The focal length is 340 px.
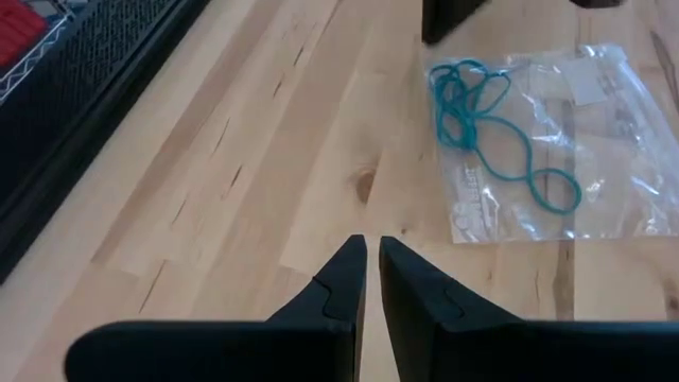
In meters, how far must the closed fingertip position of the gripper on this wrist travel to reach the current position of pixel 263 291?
0.129

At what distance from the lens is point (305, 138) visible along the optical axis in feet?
0.887

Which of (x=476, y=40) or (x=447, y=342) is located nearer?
(x=447, y=342)

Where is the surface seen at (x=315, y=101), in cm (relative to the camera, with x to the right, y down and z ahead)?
(-2.2, -7.8, 28.8)

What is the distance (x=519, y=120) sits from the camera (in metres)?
0.258

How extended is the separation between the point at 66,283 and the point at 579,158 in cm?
36.4

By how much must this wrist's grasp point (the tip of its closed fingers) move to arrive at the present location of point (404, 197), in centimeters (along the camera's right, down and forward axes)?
(3.3, -1.7, 12.8)

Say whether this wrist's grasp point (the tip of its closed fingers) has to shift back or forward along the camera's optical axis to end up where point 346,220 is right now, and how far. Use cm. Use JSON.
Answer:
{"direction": "forward", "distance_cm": 12.4}

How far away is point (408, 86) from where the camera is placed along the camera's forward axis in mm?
285

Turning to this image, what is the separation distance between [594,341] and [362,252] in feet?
0.198

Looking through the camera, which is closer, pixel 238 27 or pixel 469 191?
pixel 469 191

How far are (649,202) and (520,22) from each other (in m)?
0.187

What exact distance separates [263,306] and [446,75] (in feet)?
0.748

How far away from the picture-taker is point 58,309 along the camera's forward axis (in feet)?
0.734

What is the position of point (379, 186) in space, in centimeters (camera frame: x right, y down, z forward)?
(2.6, -0.6, 24.4)

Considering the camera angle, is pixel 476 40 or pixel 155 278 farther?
pixel 476 40

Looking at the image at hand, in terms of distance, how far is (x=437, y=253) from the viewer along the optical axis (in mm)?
217

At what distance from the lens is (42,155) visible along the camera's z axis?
265mm

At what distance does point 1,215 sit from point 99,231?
0.213 feet

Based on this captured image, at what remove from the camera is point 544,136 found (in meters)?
0.249

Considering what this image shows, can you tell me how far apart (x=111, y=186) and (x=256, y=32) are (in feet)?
0.640

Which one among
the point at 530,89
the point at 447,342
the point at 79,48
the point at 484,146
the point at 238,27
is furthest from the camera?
the point at 79,48

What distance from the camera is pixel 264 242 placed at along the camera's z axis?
232mm

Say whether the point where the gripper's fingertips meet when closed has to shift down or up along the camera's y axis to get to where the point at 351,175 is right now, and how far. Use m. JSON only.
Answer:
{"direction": "up", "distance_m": 0.033}

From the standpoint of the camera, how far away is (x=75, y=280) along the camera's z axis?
0.232 m

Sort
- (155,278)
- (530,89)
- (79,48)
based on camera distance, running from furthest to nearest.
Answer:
(79,48), (530,89), (155,278)

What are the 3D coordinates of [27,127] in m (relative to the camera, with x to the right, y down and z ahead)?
(-0.480, -0.102, 0.518)
